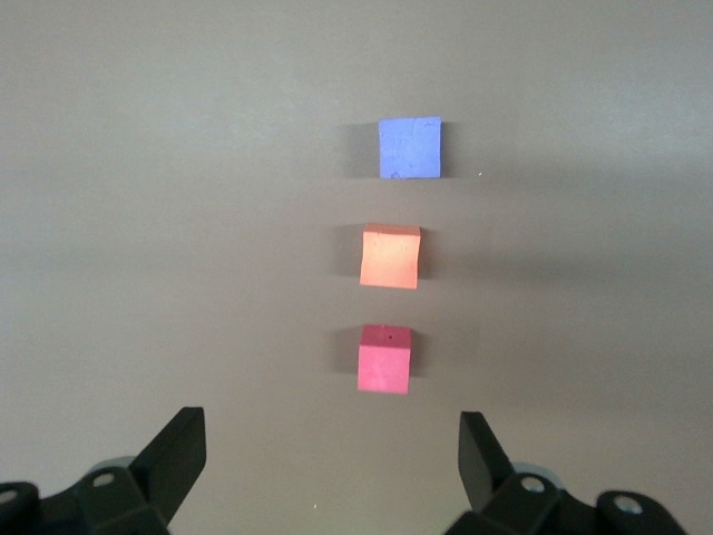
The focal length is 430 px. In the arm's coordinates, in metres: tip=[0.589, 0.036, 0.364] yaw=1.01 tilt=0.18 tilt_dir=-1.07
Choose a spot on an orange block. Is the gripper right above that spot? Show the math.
Orange block: pixel (391, 256)
Going straight down, the gripper lands at: (376, 257)
Error right in the image ≈ 0.016 m
Error up in the image ≈ 0.001 m
Image right, in the arm's axes = (cos(yaw), sin(yaw)) = (cos(1.01), sin(1.01)) = (0.532, 0.847)
Image up, in the arm's axes = (-sin(yaw), cos(yaw)) = (-0.847, 0.532)
Move = error right × image right + error up × image up = 0.016 × (0.532, 0.847) + 0.001 × (-0.847, 0.532) = (0.008, 0.014) m
New position = tip + move = (0.589, 0.036) + (0.008, 0.014) = (0.597, 0.050) m
Length of the move = √(0.008² + 0.014²) = 0.016 m
Lined up (within 0.02 m)? 0.016 < 0.02, so yes
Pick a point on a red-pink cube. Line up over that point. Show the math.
Red-pink cube: pixel (384, 359)
Going straight down, the gripper lands at: (376, 257)
Error right in the image ≈ 0.008 m
Error up in the image ≈ -0.122 m
Image right, in the arm's axes = (cos(yaw), sin(yaw)) = (cos(1.01), sin(1.01)) = (0.532, 0.847)
Image up, in the arm's axes = (-sin(yaw), cos(yaw)) = (-0.847, 0.532)
Move = error right × image right + error up × image up = 0.008 × (0.532, 0.847) + (-0.122) × (-0.847, 0.532) = (0.108, -0.058) m
New position = tip + move = (0.589, 0.036) + (0.108, -0.058) = (0.697, -0.022) m
Length of the move = √(0.108² + (-0.058)²) = 0.123 m
Already lined up (within 0.02 m)? 0.123 ≥ 0.02, so no
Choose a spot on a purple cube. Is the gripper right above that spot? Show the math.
Purple cube: pixel (409, 146)
Going straight down, the gripper lands at: (376, 257)
Error right in the image ≈ 0.035 m
Error up in the image ≈ 0.116 m
Image right, in the arm's axes = (cos(yaw), sin(yaw)) = (cos(1.01), sin(1.01)) = (0.532, 0.847)
Image up, in the arm's axes = (-sin(yaw), cos(yaw)) = (-0.847, 0.532)
Move = error right × image right + error up × image up = 0.035 × (0.532, 0.847) + 0.116 × (-0.847, 0.532) = (-0.080, 0.091) m
New position = tip + move = (0.589, 0.036) + (-0.080, 0.091) = (0.509, 0.127) m
Length of the move = √((-0.080)² + 0.091²) = 0.121 m
Lined up (within 0.02 m)? 0.121 ≥ 0.02, so no
